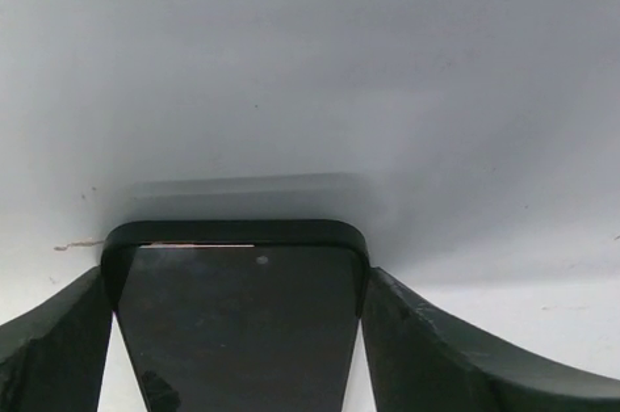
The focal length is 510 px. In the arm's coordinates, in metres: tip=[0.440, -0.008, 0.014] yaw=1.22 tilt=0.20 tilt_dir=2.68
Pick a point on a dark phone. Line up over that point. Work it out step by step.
Dark phone: at (237, 312)
Where the gripper would land: (237, 280)
Error right in the image ≈ 0.000 m
Error up in the image ≈ -0.005 m
Image right, in the arm's axes = (cos(yaw), sin(yaw)) = (cos(1.22), sin(1.22)) = (0.344, 0.939)
Image up, in the arm's axes = (-sin(yaw), cos(yaw)) = (-0.939, 0.344)
Move = error right * image right + error up * image up = 0.000 * (0.344, 0.939) + (-0.005) * (-0.939, 0.344) = (0.005, -0.002) m
New position = tip + move = (0.440, -0.008) + (0.005, -0.002) = (0.445, -0.010) m
Distance to move = sqrt(0.005^2 + (-0.002)^2) = 0.005 m
Lined up before moving (within 0.02 m)? 0.005 < 0.02, so yes
